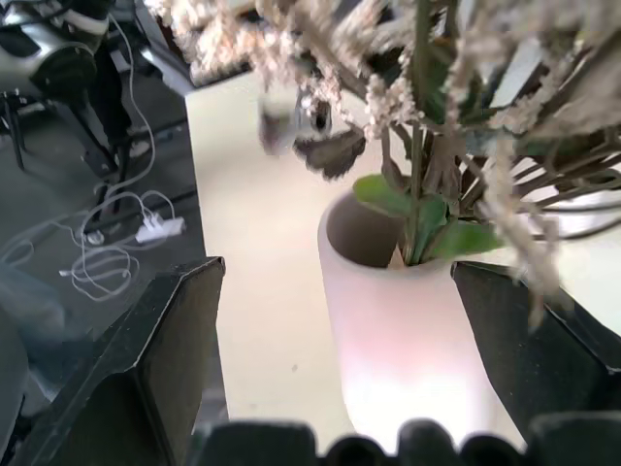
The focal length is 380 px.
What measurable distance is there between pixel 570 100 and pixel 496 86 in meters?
0.018

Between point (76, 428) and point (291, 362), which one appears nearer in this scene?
point (76, 428)

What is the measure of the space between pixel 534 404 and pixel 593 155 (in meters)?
0.062

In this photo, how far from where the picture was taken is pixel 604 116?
0.081 meters

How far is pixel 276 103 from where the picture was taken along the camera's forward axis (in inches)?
4.84

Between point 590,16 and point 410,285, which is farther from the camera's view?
point 410,285

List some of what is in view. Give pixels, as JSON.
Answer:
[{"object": "wide vase", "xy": [407, 330]}]

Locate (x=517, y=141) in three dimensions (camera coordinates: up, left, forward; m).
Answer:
(0.020, -0.047, 0.084)

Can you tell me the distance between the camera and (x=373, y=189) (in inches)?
5.34

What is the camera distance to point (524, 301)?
0.246ft

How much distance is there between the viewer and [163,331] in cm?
6.5

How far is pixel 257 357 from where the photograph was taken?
0.877 feet

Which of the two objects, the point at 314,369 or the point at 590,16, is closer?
the point at 590,16

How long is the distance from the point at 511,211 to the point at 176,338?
7.6cm

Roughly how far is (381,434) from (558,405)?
14.1cm

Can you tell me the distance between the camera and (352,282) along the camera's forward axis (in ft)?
0.478

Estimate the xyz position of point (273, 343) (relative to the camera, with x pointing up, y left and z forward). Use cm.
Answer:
(-7.9, 2.4, 27.3)

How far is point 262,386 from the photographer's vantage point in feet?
0.823
